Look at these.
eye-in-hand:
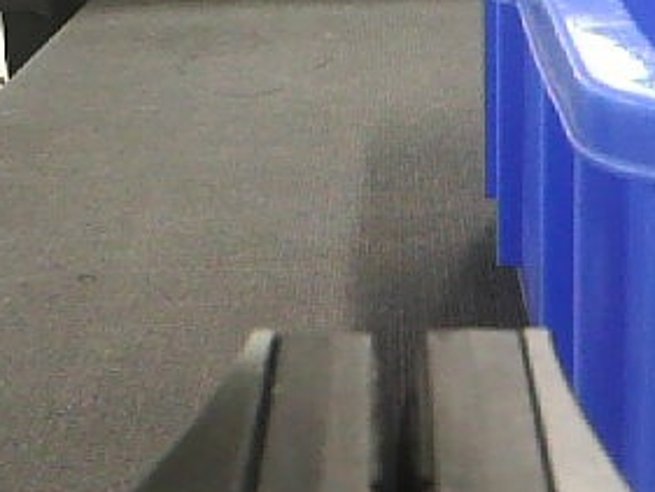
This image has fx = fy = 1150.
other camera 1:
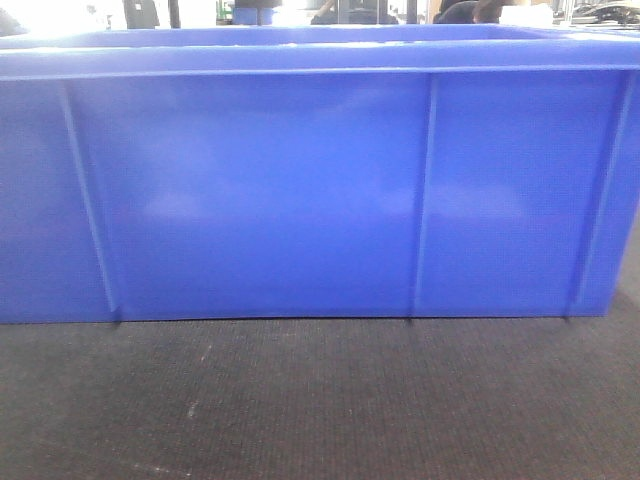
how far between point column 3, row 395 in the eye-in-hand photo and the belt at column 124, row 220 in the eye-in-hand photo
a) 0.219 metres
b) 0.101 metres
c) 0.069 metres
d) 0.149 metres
d
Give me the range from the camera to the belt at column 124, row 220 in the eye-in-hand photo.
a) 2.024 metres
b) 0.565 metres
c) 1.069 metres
b
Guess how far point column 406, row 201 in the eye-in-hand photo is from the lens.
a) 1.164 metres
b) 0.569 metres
b
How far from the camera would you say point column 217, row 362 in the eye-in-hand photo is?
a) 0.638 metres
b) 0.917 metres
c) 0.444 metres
c
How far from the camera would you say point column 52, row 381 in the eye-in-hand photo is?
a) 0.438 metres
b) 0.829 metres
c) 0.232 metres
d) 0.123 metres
a
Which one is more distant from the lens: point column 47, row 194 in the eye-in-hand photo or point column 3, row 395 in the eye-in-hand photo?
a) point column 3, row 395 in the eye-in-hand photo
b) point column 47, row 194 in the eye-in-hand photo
b
